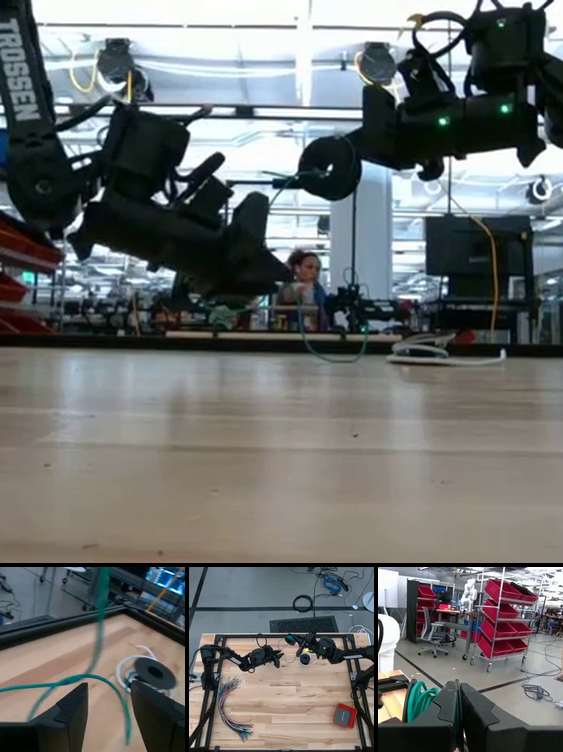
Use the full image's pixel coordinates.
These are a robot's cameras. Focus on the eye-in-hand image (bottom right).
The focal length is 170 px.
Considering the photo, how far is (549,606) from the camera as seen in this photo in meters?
6.05

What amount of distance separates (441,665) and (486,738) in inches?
118.59

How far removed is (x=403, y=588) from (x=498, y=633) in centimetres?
332.9

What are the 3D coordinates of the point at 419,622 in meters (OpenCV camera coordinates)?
(-1.390, -1.008, 4.394)

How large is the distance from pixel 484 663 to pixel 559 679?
4.263ft

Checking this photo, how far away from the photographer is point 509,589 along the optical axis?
9.733 ft

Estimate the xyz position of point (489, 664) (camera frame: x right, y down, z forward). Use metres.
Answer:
(0.318, 0.098, 3.072)

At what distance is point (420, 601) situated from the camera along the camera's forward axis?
4295mm

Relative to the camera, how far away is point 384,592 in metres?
4.10

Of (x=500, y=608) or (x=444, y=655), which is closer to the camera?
(x=500, y=608)

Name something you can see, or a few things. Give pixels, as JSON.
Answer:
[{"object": "teal-green turns", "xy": [418, 697]}]

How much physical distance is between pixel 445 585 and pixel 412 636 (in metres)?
1.90

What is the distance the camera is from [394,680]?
59.2 centimetres

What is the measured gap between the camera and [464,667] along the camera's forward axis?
10.227 feet

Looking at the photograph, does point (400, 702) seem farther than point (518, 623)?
No

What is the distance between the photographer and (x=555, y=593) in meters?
5.76

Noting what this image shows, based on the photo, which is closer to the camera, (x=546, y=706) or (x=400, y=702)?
(x=400, y=702)

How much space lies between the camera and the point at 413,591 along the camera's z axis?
4.21 m
